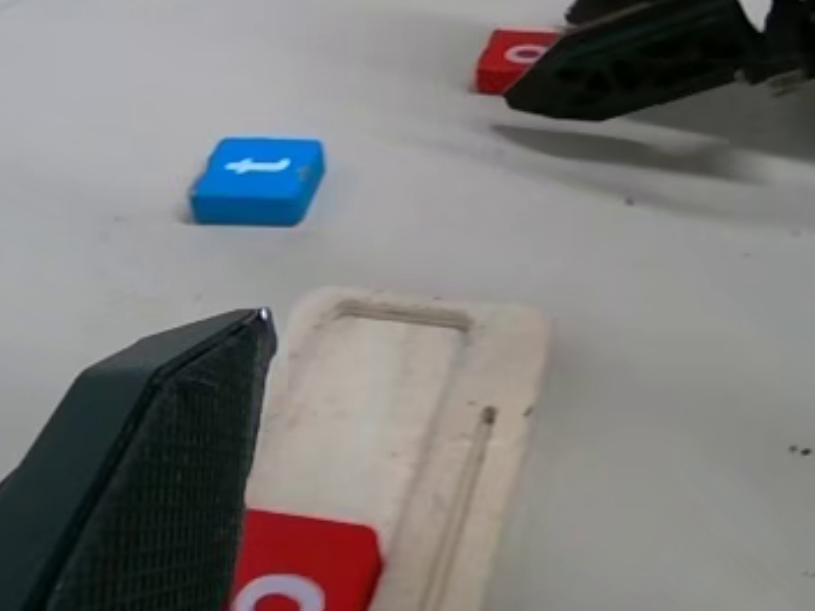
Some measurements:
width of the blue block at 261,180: 3.2cm
